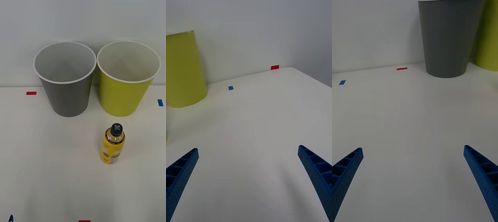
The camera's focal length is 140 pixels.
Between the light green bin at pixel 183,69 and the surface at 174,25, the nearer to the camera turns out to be the light green bin at pixel 183,69.
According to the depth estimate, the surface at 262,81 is 602 mm from the camera.
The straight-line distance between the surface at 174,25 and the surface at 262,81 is 399 mm.
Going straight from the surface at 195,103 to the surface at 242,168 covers 339 mm.
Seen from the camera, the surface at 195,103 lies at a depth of 509 mm.
